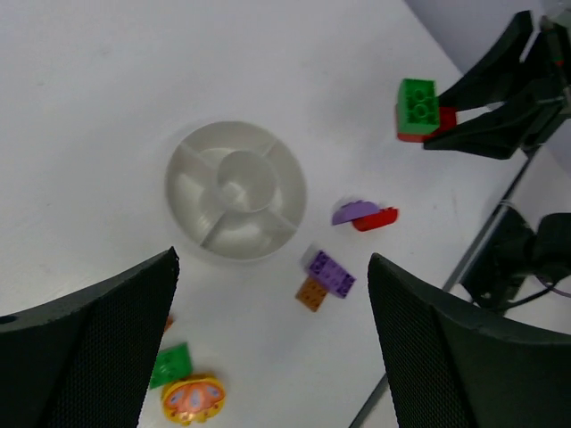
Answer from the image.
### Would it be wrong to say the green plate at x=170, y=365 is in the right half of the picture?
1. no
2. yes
2

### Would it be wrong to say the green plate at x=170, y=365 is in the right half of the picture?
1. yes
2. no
1

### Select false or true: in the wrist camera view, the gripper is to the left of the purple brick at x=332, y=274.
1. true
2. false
1

